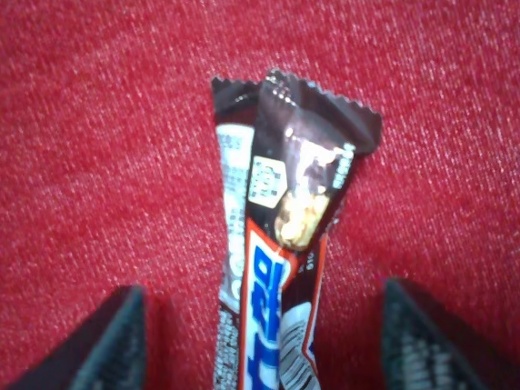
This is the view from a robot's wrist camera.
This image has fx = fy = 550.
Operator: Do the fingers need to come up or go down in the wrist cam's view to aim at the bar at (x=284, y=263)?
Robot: up
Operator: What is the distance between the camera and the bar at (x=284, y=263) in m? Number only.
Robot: 0.112
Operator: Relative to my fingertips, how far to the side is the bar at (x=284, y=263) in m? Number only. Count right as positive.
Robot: 0.006
